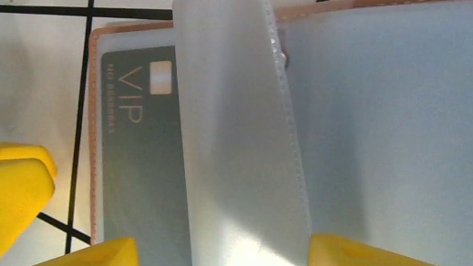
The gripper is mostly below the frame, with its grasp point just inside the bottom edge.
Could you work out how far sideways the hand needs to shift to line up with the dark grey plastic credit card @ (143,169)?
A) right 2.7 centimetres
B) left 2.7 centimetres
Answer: B
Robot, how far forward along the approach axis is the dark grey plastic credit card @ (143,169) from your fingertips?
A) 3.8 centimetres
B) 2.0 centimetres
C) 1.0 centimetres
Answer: A
